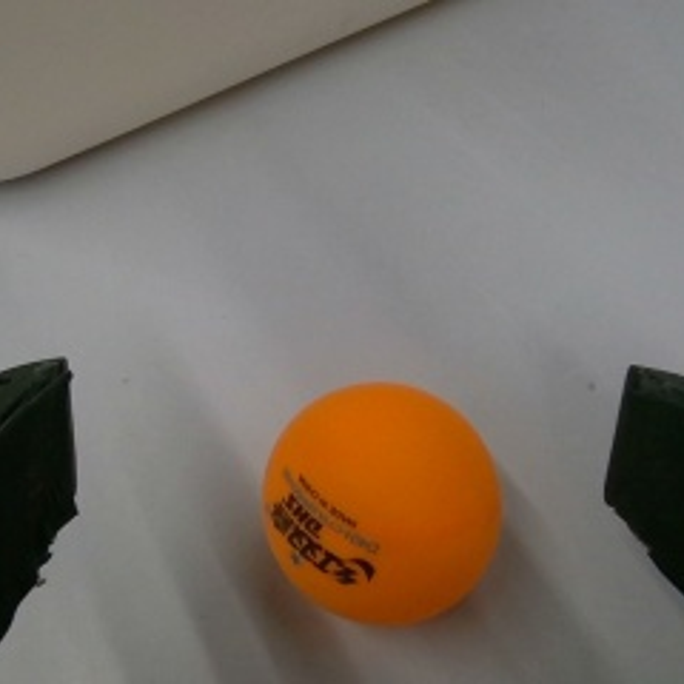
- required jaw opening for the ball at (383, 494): 0.038 metres
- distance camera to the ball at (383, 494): 0.091 metres
